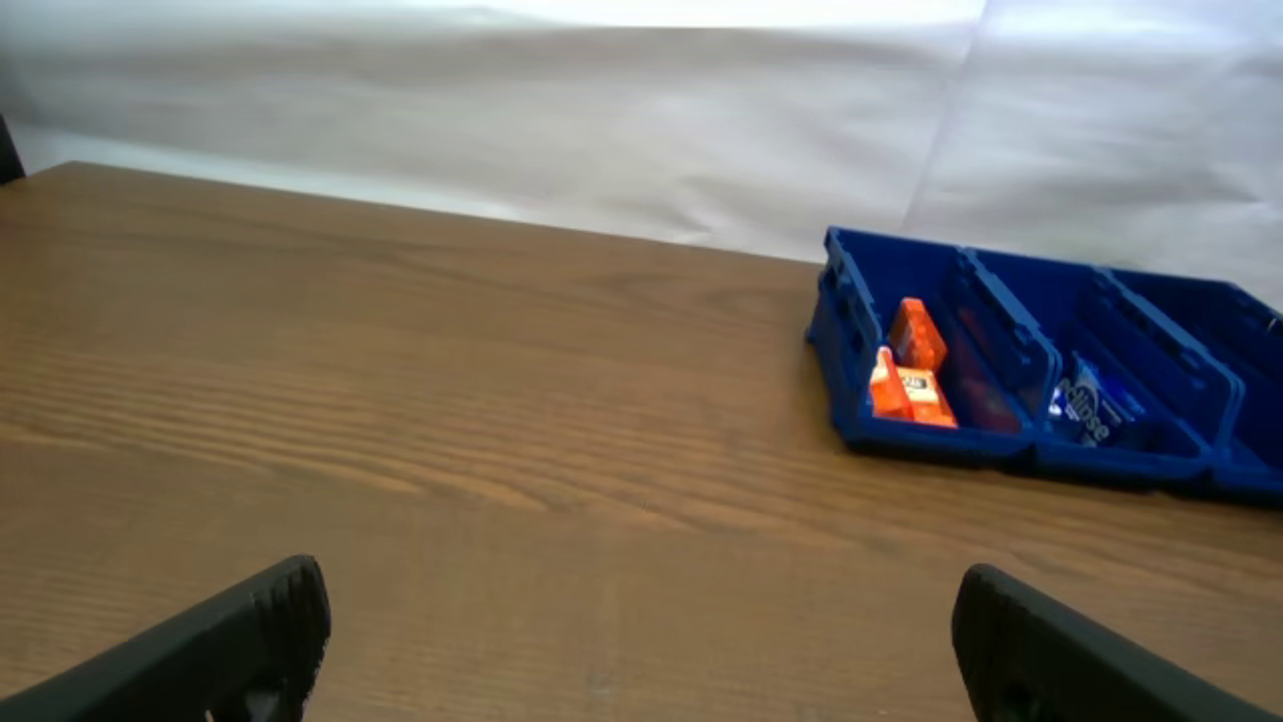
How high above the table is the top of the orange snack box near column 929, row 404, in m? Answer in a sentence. Measured up from the table, the highest point of the orange snack box near column 929, row 404 is at 0.024 m.
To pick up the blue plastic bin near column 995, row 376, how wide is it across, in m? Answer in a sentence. Edge to edge, the blue plastic bin near column 995, row 376 spans 0.148 m.
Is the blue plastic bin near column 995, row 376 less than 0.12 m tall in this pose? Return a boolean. True
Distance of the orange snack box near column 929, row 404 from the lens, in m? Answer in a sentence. The depth of the orange snack box near column 929, row 404 is 0.396 m.
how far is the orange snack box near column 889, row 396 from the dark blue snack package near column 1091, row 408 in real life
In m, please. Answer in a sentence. The real-world distance between the dark blue snack package near column 1091, row 408 and the orange snack box near column 889, row 396 is approximately 0.131 m.
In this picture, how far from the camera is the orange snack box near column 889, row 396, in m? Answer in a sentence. Measured from the camera, the orange snack box near column 889, row 396 is 0.396 m away.
